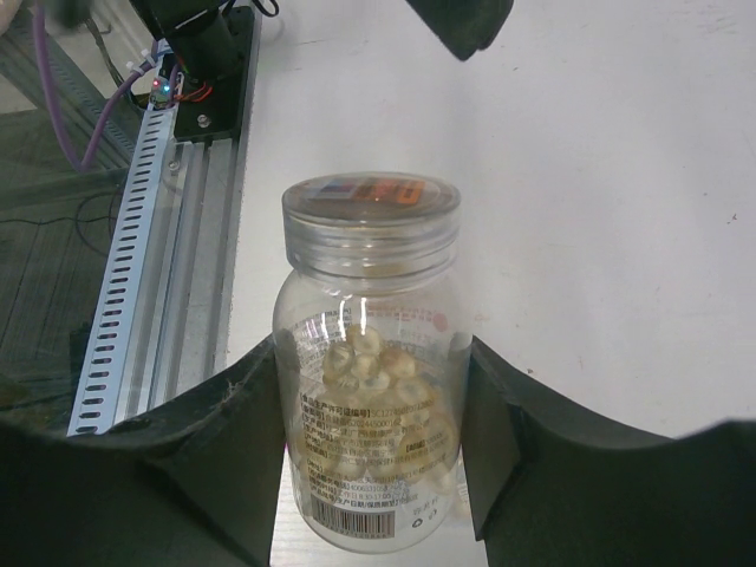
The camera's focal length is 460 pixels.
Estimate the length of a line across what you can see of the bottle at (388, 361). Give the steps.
Physical size ≈ 4.7 cm
Endpoints: (278, 370), (468, 355)
Size in the image = √((468 - 278)² + (370 - 355)²) = 191 px
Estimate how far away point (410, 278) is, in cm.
9.4
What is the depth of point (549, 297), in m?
0.351
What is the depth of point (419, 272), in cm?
9.5
